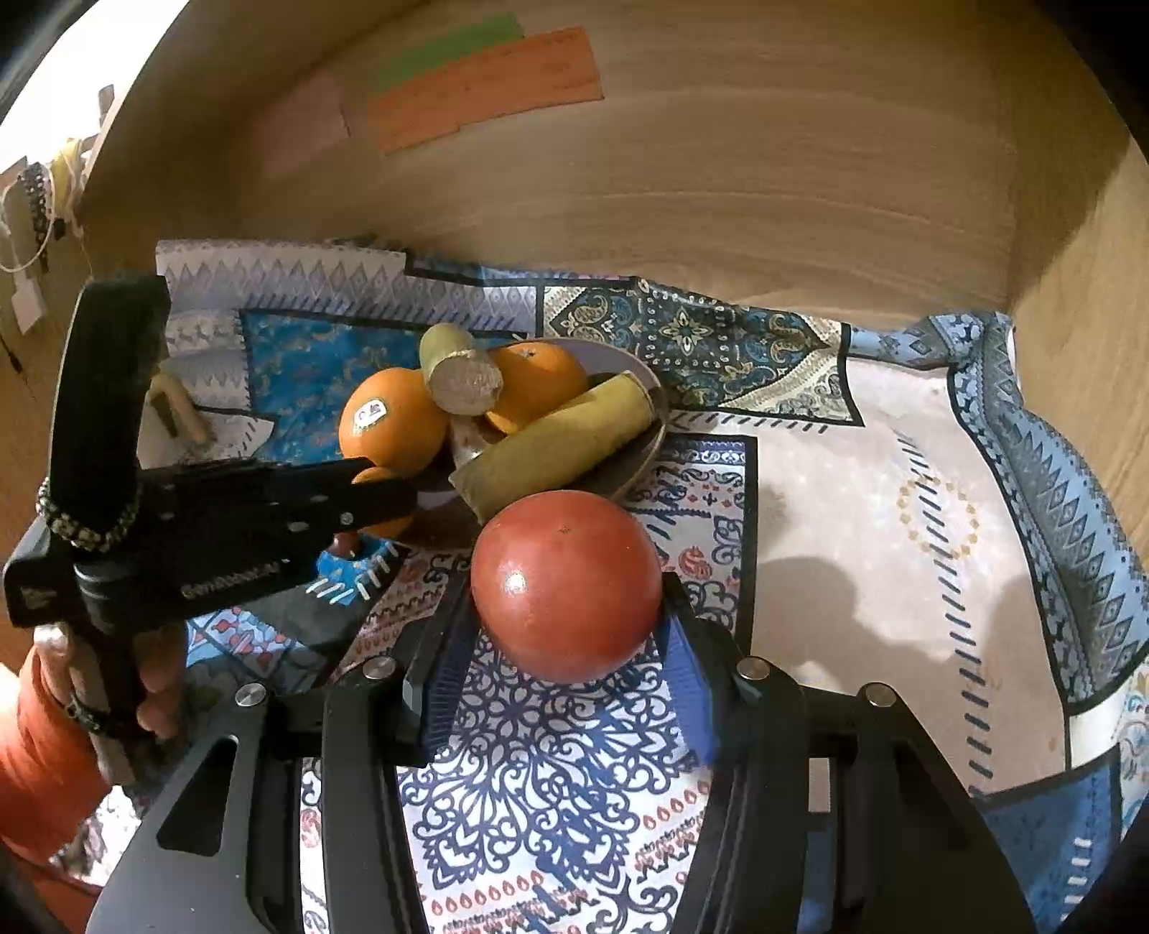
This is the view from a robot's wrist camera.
If this photo were rotated 180 degrees, which side would the big orange at pixel <393, 423> be on, left or right?
=> Right.
To move the big orange at pixel <393, 423> away from the middle of the image, do I slide it left or right?
=> Left.
In OpenGL-style texture coordinates with v = 0 at the bottom of the image, which has the greater v, the round red tomato at pixel <564, 569> or the big orange at pixel <393, 423>?
=> The big orange.
